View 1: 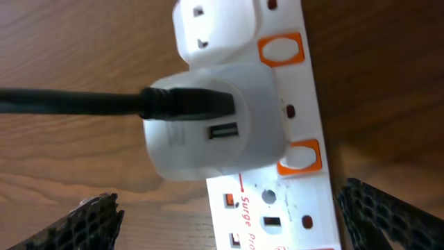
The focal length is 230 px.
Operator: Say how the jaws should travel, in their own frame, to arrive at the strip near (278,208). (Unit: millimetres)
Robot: Right 30 mm, down 15 mm and forward 15 mm
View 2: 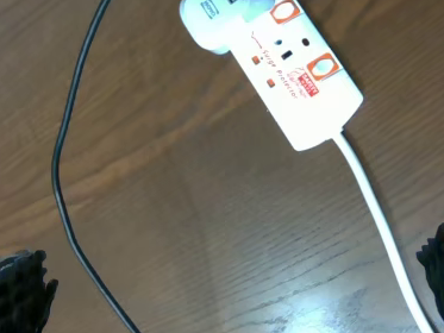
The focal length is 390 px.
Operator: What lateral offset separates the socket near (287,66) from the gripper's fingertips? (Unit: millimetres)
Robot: Right 50 mm
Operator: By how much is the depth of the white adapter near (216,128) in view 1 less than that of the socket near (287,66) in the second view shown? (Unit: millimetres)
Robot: 213 mm
